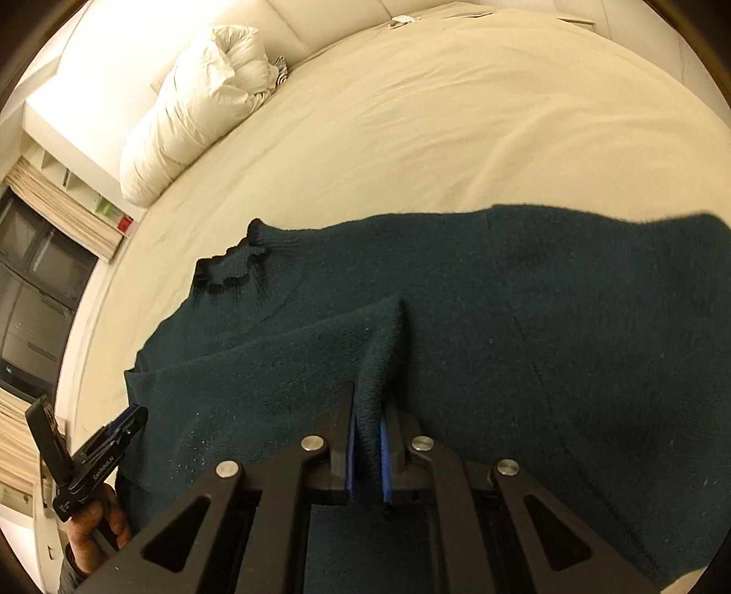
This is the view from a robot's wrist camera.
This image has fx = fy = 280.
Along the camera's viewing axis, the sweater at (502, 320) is 0.11 m out.
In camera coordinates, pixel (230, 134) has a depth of 0.73 m.
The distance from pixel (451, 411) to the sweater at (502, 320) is 0.04 m.
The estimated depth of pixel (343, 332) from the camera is 0.14 m.
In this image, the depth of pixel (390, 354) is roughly 0.12 m.
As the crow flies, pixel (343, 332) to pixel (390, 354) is 0.03 m.
